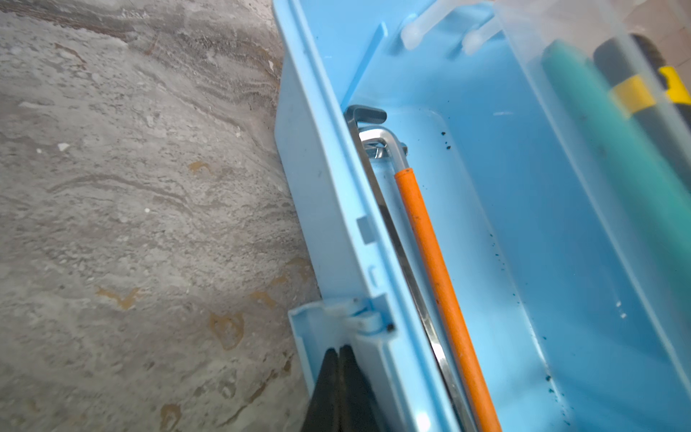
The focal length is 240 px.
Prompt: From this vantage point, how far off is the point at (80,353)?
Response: From where the picture was taken, the point at (80,353) is about 9.0 centimetres away.

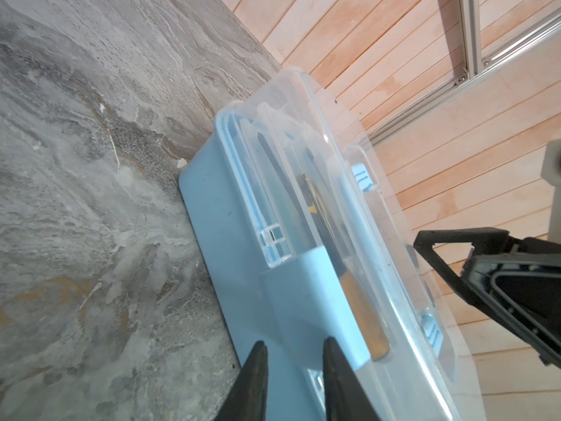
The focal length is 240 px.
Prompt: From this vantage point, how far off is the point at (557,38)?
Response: From where the picture was taken, the point at (557,38) is about 57.2 centimetres away.

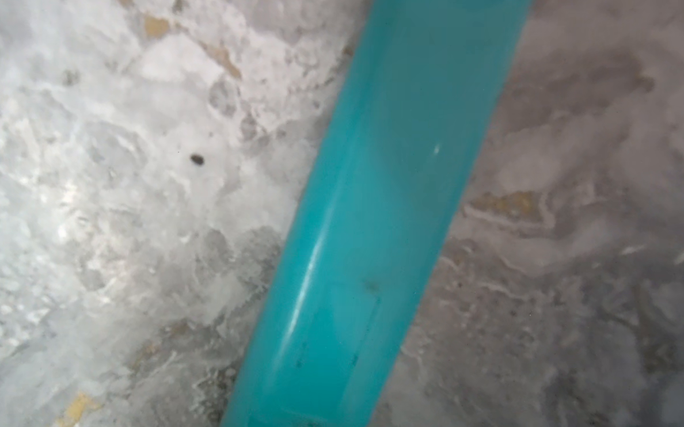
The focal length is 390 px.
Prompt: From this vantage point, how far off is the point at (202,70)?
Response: From where the picture was taken, the point at (202,70) is about 6.8 centimetres away.

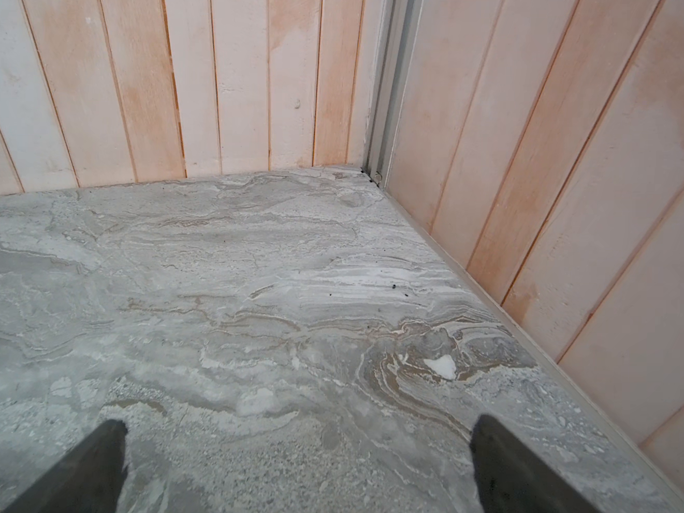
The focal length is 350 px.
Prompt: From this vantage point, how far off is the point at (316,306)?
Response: From where the picture was taken, the point at (316,306) is about 28.5 centimetres away.

